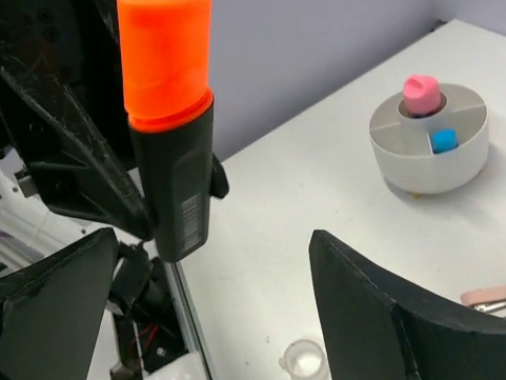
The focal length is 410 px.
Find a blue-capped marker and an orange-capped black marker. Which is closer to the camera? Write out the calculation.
Blue-capped marker: pixel (443, 140), depth ≈ 51.1 cm
Orange-capped black marker: pixel (162, 6), depth ≈ 9.3 cm
Comparison: 9.3 < 51.1
Closer: orange-capped black marker
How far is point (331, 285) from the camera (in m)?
0.120
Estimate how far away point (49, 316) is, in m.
0.098
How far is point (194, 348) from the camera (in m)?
0.581
